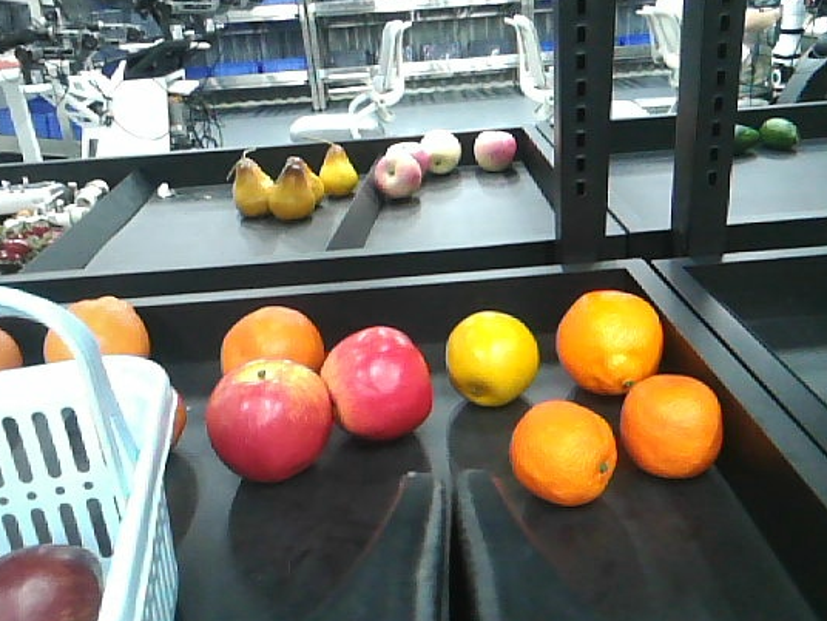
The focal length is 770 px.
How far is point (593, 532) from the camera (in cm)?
52.7
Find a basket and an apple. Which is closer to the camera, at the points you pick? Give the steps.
Basket: pixel (56, 464), depth ≈ 49.6 cm
Apple: pixel (269, 410), depth ≈ 57.2 cm
Compare the depths: 49.6 < 57.2
Closer to the camera: basket
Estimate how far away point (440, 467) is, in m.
0.607
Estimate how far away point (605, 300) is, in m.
0.678
